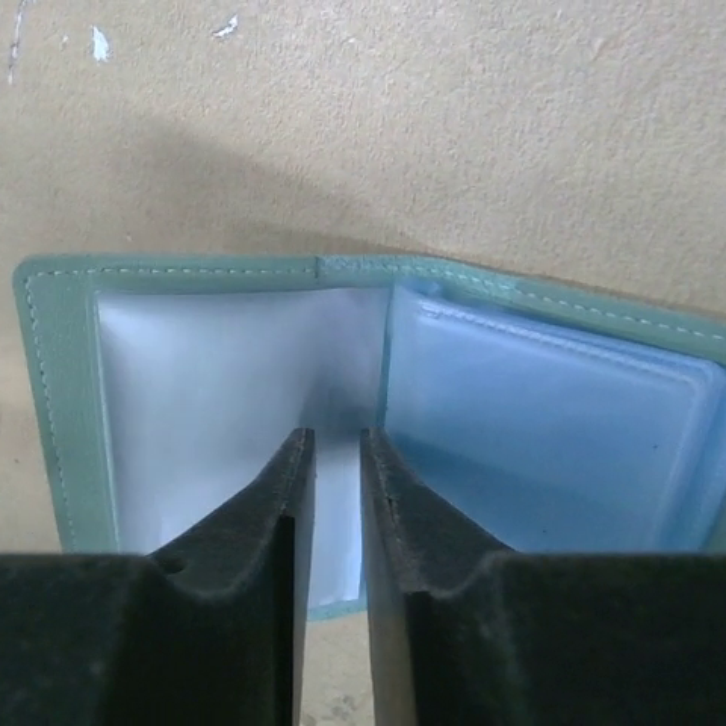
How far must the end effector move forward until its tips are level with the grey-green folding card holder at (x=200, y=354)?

approx. 0.7 inches

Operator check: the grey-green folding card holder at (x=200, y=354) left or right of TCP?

left

